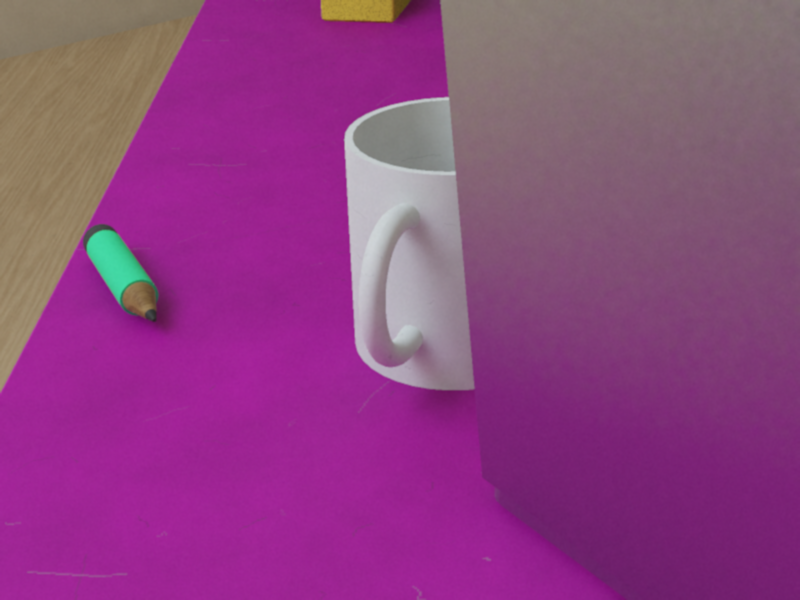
Is the separation between the marker at pixel (121, 271) and the camera under 1.2 meters? Reply YES or NO.

YES

how much behind the surface at (501, 342) is the surface at (381, 117)
(Unit: meters) A rough figure will do. Answer in a sentence.

Relative to the surface at (501, 342), the surface at (381, 117) is further back by 0.13 meters.

Let me know the depth of the surface at (471, 188). (Unit: meters) A rough figure will do. Answer in a sentence.

Judging by eye, the surface at (471, 188) is 0.39 meters from the camera.

So how far away from us is the surface at (423, 359) in this picture in meters? A rough figure will do. Answer in a sentence.

The picture puts the surface at (423, 359) at a depth of 0.51 meters.

